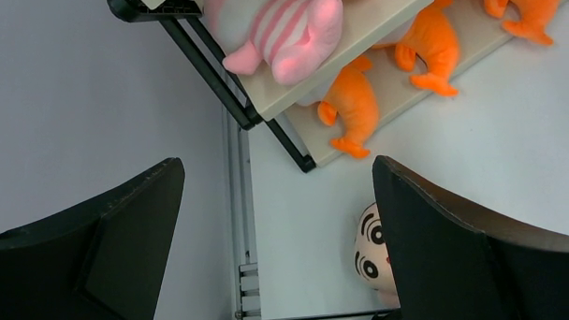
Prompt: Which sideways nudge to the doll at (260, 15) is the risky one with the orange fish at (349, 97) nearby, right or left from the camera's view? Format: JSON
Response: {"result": "right"}

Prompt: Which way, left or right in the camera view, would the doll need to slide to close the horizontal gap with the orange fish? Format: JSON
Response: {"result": "right"}

